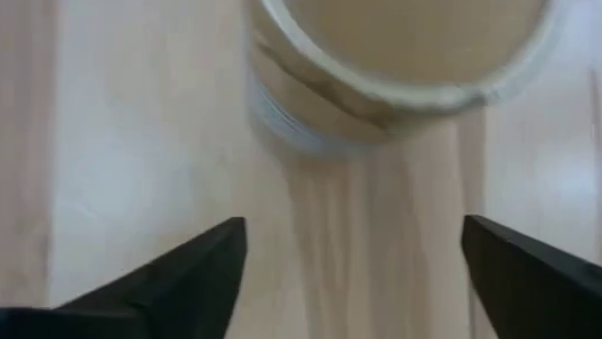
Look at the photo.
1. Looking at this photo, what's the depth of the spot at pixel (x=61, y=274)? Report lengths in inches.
~5.8 in
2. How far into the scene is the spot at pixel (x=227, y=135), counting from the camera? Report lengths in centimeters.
~16.2 cm
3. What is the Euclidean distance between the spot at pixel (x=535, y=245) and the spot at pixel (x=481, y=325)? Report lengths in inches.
~4.4 in
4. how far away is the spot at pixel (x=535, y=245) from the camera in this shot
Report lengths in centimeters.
~8.1 cm
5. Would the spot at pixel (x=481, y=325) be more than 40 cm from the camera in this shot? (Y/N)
N
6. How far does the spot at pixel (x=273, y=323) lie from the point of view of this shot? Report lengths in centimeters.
~15.7 cm
